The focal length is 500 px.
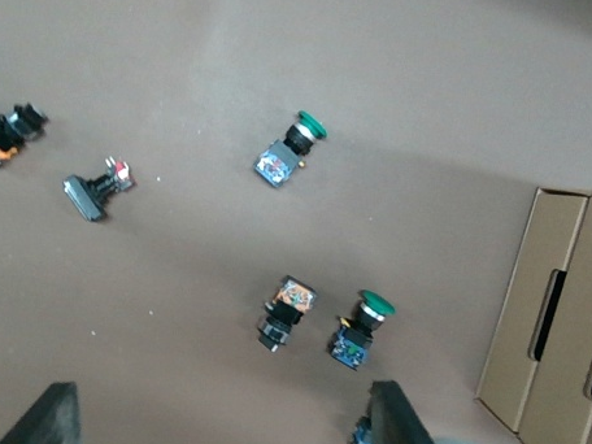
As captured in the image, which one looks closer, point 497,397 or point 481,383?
point 497,397

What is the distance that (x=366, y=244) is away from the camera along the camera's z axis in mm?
549

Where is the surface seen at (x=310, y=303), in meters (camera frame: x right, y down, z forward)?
(0.014, 0.084, 0.525)

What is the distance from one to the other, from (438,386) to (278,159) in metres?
0.31

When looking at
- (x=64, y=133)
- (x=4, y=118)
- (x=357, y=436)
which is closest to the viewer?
(x=4, y=118)

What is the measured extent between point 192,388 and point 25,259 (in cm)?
23.1

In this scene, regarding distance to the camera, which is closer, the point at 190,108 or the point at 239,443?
the point at 190,108

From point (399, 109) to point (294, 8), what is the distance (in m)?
0.15

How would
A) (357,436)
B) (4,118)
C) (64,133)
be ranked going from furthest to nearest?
(357,436), (64,133), (4,118)

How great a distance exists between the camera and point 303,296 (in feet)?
1.72

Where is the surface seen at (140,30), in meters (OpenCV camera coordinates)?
(-0.162, -0.200, 0.509)

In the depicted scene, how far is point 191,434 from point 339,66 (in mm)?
432

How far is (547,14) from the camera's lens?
54.2 centimetres

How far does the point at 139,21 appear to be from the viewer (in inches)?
20.02

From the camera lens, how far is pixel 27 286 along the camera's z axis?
524 millimetres

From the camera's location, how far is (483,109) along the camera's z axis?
1.791 feet

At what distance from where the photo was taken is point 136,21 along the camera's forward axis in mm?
508

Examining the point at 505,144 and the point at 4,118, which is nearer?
the point at 4,118

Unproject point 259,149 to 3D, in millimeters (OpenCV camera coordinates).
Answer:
(-40, -76, 531)

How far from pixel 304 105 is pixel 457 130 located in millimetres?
165

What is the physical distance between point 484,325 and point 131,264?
1.284 feet

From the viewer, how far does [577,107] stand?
554 mm

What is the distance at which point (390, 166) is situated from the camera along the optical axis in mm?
544
